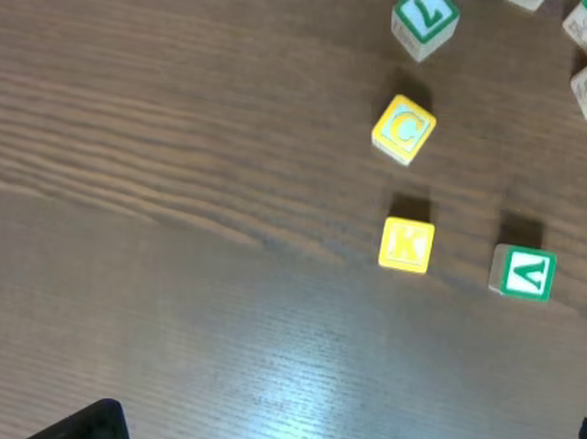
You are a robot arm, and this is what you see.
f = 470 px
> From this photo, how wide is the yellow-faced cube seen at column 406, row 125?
My estimate is 2.9 centimeters.
